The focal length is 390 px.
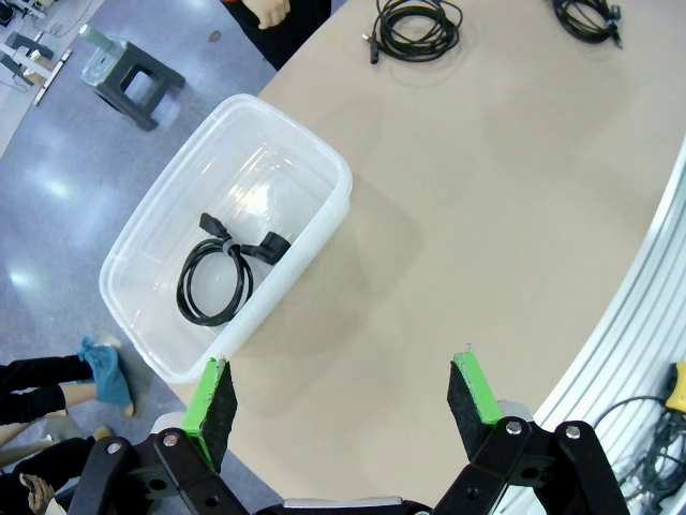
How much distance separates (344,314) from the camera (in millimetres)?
498

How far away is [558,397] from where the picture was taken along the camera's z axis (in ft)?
1.796

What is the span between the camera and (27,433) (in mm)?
1732

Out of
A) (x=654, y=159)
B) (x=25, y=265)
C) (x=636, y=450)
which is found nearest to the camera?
(x=654, y=159)

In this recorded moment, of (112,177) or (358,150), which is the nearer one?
(358,150)

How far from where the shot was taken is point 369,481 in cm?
45.9

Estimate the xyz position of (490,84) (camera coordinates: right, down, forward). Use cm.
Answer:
(21.6, -26.2, 49.6)

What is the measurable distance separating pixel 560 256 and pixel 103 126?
228.1cm

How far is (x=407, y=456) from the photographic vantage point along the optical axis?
45.4 cm

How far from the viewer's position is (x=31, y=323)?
177.9cm

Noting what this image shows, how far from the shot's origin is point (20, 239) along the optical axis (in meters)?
1.900

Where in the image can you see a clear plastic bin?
(322, 149)

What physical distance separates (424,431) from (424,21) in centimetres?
60.8

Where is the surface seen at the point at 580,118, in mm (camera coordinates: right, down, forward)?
(344, -210, 461)

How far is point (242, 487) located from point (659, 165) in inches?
66.17

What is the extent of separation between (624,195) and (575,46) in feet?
0.845

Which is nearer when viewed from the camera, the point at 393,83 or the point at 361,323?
the point at 361,323

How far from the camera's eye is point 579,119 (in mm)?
461
